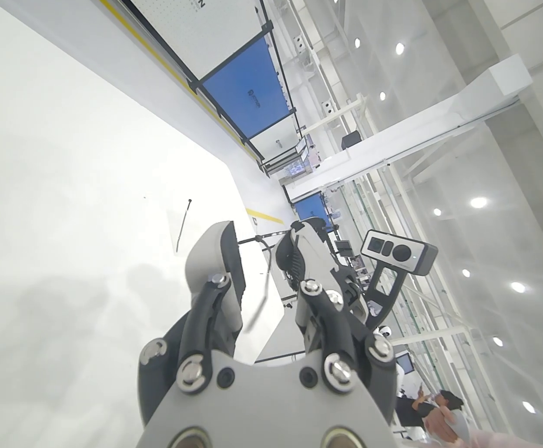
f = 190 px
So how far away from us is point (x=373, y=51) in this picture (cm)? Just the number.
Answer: 347
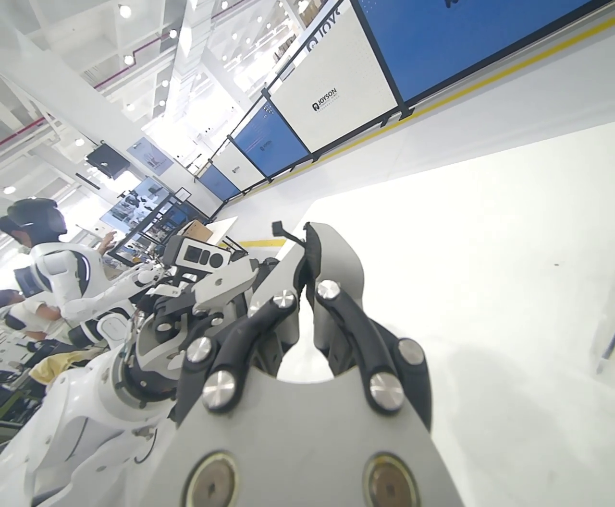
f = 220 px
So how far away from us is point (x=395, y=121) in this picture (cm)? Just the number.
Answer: 233
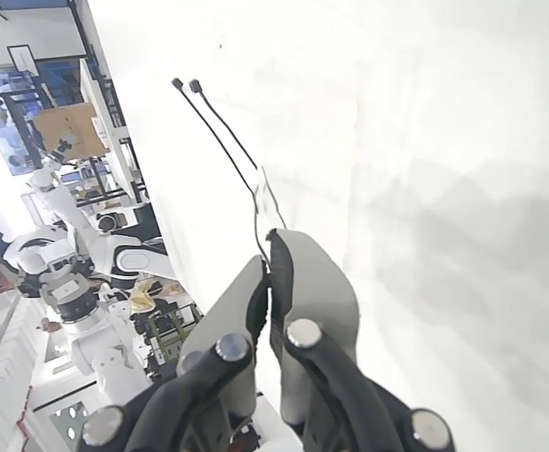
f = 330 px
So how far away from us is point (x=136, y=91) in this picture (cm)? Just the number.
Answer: 48
